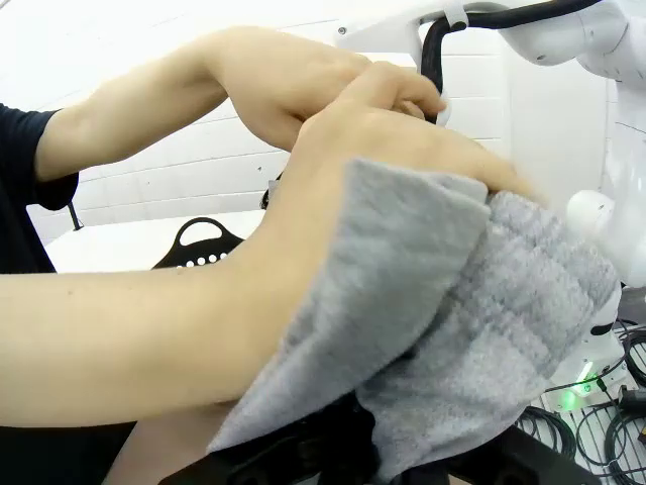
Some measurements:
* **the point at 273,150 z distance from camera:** 169.3 centimetres
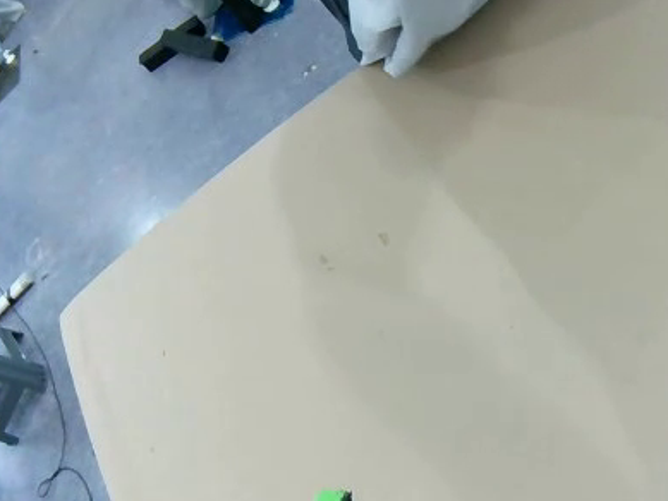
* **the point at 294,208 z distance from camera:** 59.0 centimetres
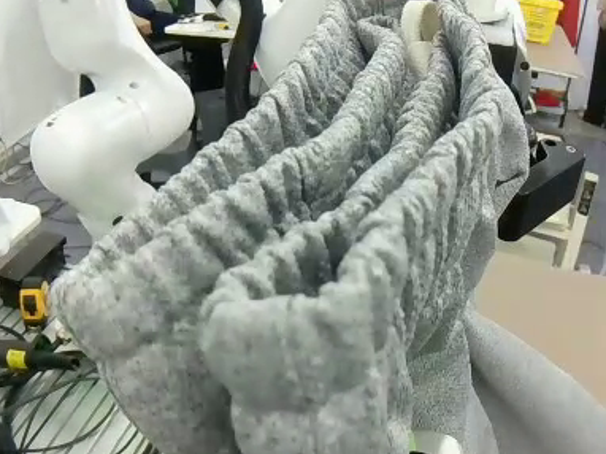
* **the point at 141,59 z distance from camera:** 69.7 centimetres
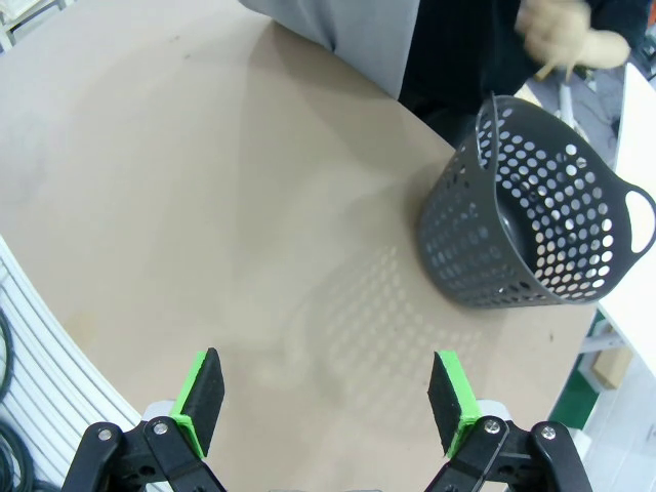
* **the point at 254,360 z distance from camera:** 42.0 centimetres
